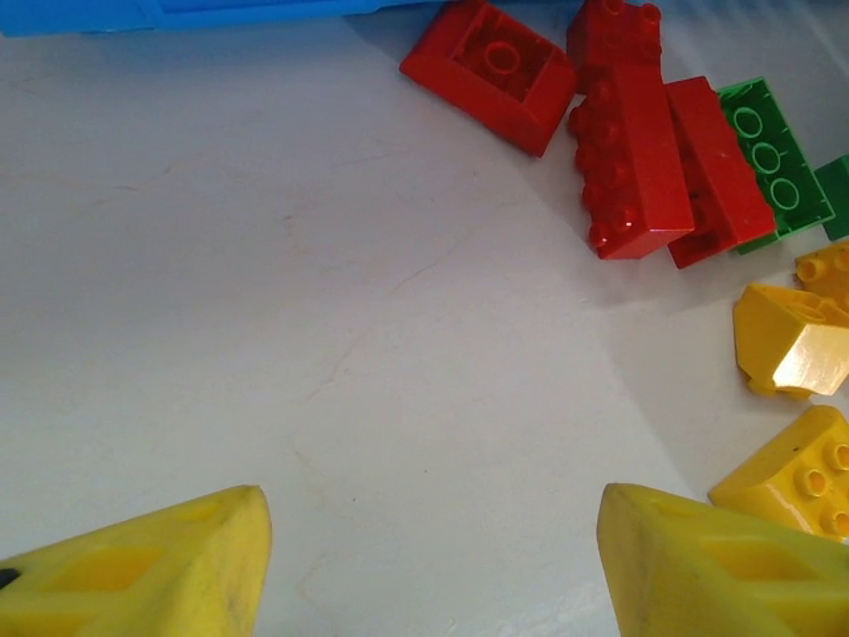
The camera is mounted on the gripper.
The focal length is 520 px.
Operator: If the arm adds an item to the left end of the row formed by the red lego located at 479,59 and the green brick located at 788,185, which one does it go next to, the green brick located at 788,185 or the red lego located at 479,59?
Robot: the red lego
Operator: If the arm must approach the red lego located at 479,59 from the side without crossing over the green brick located at 788,185 in the image, should it come from the left or right?
Robot: left
